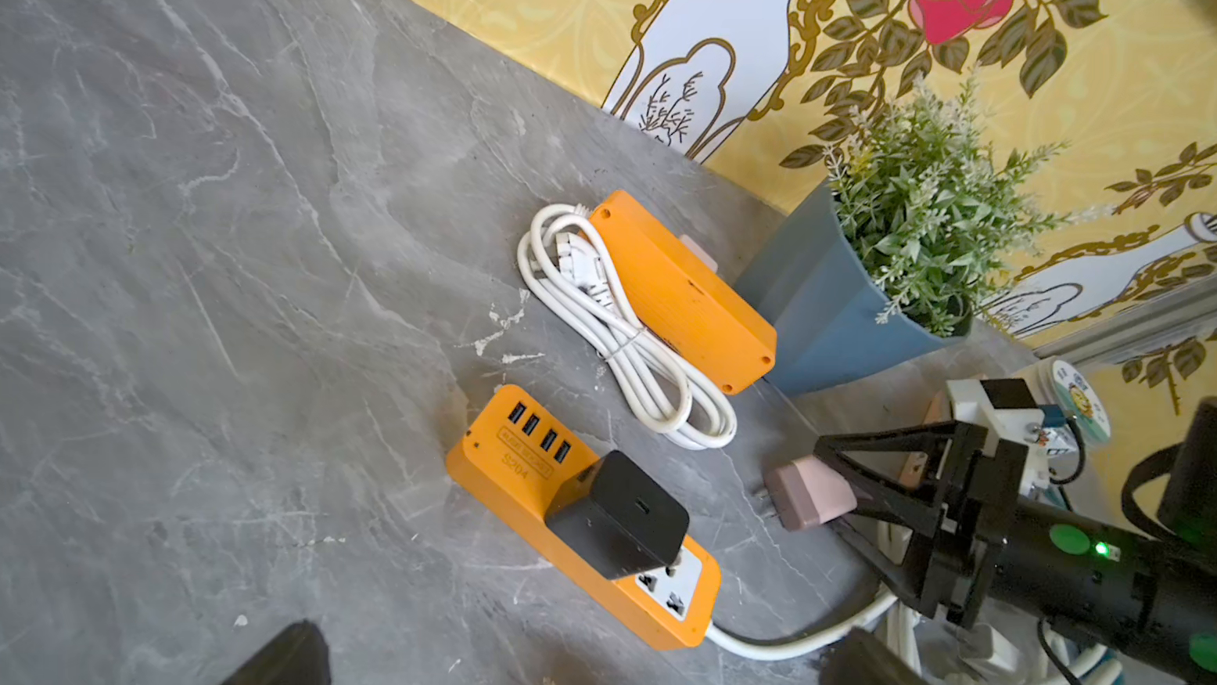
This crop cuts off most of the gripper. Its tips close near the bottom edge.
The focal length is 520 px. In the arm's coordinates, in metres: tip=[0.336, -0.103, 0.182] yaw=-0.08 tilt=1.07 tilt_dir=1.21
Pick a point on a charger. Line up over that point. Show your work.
Charger: pixel (615, 515)
Going straight down, the gripper lands at: (389, 674)
Error right in the picture ≈ 0.069 m
Error up in the picture ≈ 0.054 m
Picture right, in the arm's axes = (cos(yaw), sin(yaw)) = (cos(-0.08), sin(-0.08)) = (0.997, -0.080)
Picture up, in the arm's axes = (-sin(yaw), cos(yaw)) = (0.080, 0.997)
Move = error right · picture right + error up · picture up = 0.069 · (0.997, -0.080) + 0.054 · (0.080, 0.997) = (0.073, 0.048) m
Target = tip + move = (0.336, -0.103) + (0.073, 0.048) = (0.409, -0.055) m
Distance to move = √(0.073² + 0.048²) = 0.087 m
Lined up before moving (within 0.02 m)? 0.087 ≥ 0.02, so no
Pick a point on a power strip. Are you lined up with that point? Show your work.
Power strip: pixel (502, 472)
Going straight down, the gripper lands at: (389, 674)
Error right in the picture ≈ 0.035 m
Error up in the picture ≈ 0.081 m
Picture right, in the arm's axes = (cos(yaw), sin(yaw)) = (cos(-0.08), sin(-0.08)) = (0.997, -0.080)
Picture up, in the arm's axes = (-sin(yaw), cos(yaw)) = (0.080, 0.997)
Move = error right · picture right + error up · picture up = 0.035 · (0.997, -0.080) + 0.081 · (0.080, 0.997) = (0.041, 0.078) m
Target = tip + move = (0.336, -0.103) + (0.041, 0.078) = (0.377, -0.025) m
Distance to move = √(0.041² + 0.078²) = 0.088 m
Lined up (within 0.02 m)? 0.088 ≥ 0.02, so no
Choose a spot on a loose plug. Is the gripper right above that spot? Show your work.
Loose plug: pixel (807, 492)
Going straight down, the gripper lands at: (389, 674)
Error right in the picture ≈ 0.199 m
Error up in the picture ≈ 0.083 m
Picture right, in the arm's axes = (cos(yaw), sin(yaw)) = (cos(-0.08), sin(-0.08)) = (0.997, -0.080)
Picture up, in the arm's axes = (-sin(yaw), cos(yaw)) = (0.080, 0.997)
Move = error right · picture right + error up · picture up = 0.199 · (0.997, -0.080) + 0.083 · (0.080, 0.997) = (0.205, 0.067) m
Target = tip + move = (0.336, -0.103) + (0.205, 0.067) = (0.541, -0.036) m
Distance to move = √(0.205² + 0.067²) = 0.216 m
Lined up (within 0.02 m)? 0.216 ≥ 0.02, so no
